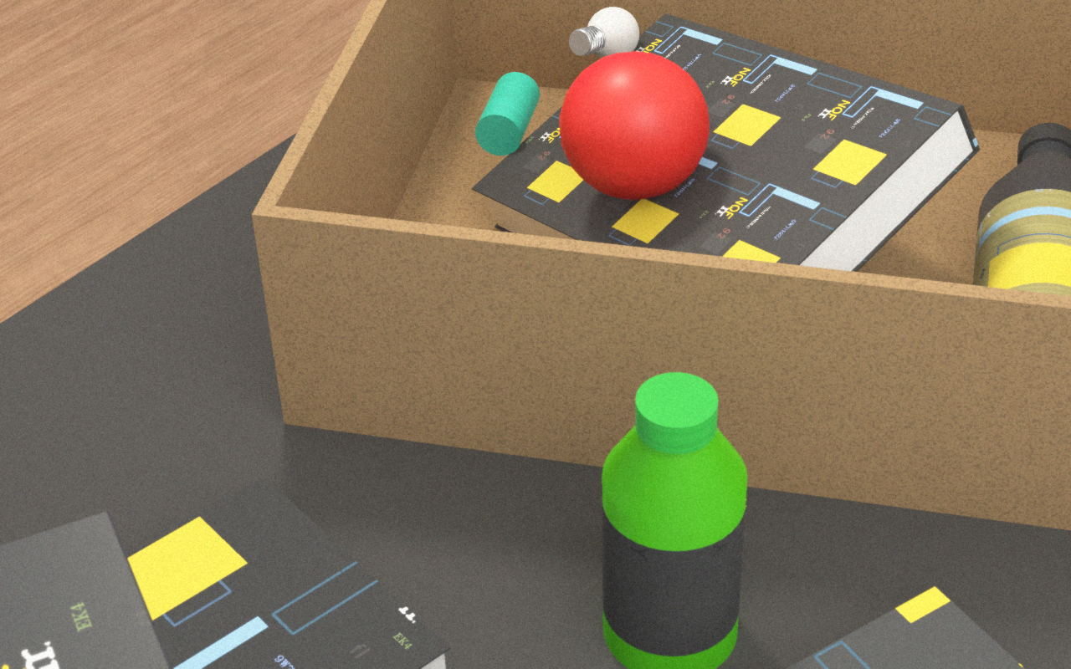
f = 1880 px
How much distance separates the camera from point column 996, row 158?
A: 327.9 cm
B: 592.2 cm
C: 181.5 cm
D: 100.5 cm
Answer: D
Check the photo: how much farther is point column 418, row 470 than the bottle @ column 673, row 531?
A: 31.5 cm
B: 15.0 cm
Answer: B
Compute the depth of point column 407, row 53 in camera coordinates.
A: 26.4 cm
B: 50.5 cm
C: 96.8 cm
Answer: C
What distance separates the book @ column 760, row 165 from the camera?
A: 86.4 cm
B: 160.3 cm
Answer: A
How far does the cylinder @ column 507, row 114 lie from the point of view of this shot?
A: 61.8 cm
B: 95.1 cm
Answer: B
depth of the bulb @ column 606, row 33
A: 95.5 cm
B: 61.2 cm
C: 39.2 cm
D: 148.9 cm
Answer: A
